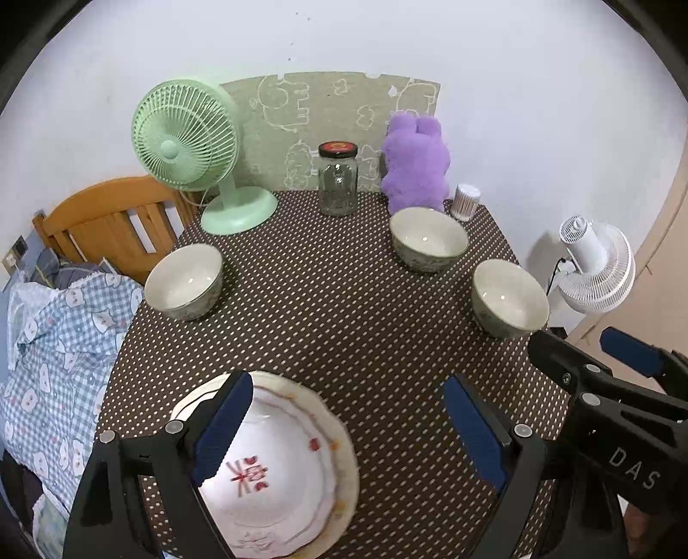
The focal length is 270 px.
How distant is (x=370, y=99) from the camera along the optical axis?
1.364 feet

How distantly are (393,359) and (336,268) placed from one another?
17.3cm

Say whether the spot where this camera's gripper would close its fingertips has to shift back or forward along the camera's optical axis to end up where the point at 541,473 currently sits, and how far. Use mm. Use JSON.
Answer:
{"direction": "back", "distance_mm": 84}

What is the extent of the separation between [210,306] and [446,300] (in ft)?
1.112

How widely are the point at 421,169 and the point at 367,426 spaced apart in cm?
43.7

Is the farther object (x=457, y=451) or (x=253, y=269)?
(x=253, y=269)

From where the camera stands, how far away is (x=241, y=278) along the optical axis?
39.8 centimetres

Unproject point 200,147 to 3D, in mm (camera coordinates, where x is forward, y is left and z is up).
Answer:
(295, 213, 221)

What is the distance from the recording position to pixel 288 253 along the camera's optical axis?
0.434 metres

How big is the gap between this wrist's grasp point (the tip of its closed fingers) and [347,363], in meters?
0.188

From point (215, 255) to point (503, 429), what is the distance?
0.373 metres

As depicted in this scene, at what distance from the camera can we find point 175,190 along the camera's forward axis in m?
0.514

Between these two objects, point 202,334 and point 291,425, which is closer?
point 291,425

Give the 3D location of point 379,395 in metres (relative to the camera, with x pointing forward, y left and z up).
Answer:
(0.289, -0.037, -0.111)

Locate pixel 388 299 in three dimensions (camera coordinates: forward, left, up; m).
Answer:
(0.379, -0.061, 0.000)

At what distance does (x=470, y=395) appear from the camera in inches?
3.51

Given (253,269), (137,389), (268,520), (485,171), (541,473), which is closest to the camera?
(541,473)

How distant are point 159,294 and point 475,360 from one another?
0.448 meters

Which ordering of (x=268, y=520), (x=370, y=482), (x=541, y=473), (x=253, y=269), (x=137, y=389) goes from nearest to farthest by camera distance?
(x=541, y=473) < (x=268, y=520) < (x=370, y=482) < (x=137, y=389) < (x=253, y=269)

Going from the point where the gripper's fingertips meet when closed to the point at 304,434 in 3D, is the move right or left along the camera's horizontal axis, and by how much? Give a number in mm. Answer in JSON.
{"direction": "left", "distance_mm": 38}

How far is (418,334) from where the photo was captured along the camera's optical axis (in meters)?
0.341

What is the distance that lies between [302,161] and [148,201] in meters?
0.438

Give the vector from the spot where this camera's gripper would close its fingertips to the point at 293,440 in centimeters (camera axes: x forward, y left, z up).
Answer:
(9.0, 5.0, -9.8)

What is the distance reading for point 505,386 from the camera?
291mm

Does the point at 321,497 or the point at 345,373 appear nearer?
the point at 321,497

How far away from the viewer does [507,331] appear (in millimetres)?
279

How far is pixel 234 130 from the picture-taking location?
0.983 feet
